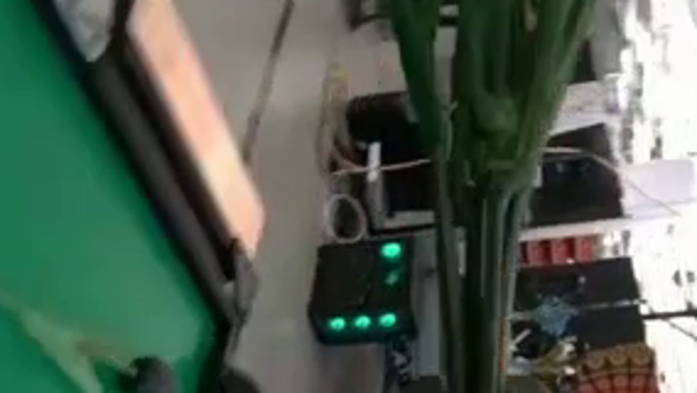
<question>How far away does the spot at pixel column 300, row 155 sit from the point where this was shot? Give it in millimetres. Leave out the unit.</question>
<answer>3715</answer>
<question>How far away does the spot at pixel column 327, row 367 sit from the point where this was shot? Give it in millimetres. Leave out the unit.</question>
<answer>3685</answer>
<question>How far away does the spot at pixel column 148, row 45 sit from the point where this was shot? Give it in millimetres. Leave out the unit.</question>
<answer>651</answer>
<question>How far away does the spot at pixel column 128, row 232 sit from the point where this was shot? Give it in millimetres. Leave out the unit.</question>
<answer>605</answer>
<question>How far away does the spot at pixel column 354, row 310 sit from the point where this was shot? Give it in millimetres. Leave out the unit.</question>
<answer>3515</answer>
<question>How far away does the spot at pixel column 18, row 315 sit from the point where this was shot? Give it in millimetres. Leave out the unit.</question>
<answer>472</answer>
